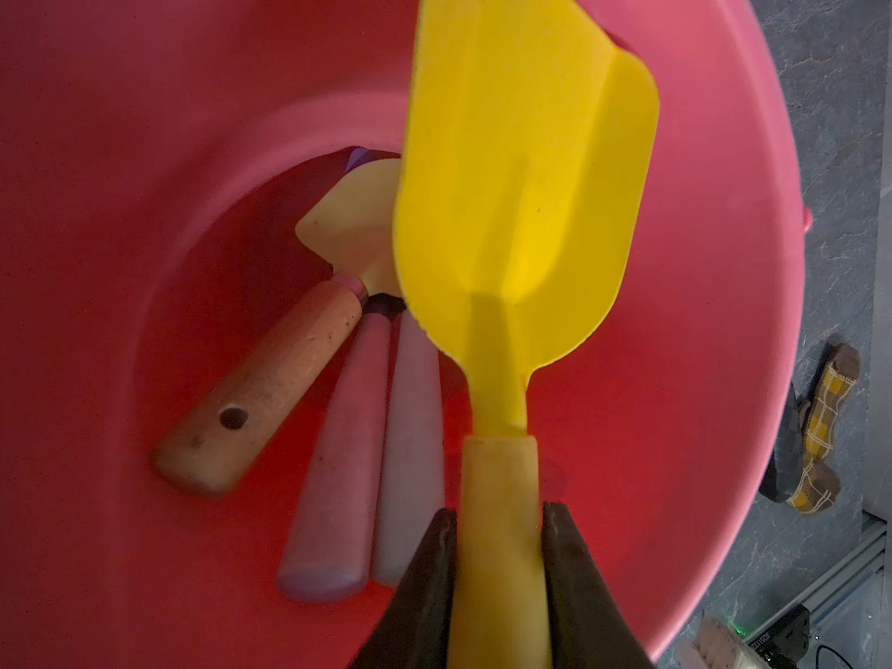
Gripper needs to face the yellow trowel near (533,105). What's the shift across and up/down? In cm, please. Leave out the unit. Use signs: + is right and up.
=> (1.0, 9.1)
Along the approach vector, what's the offset from the TCP to the yellow trowel near (533,105)? In cm, please. Leave out the unit.
=> 6.3
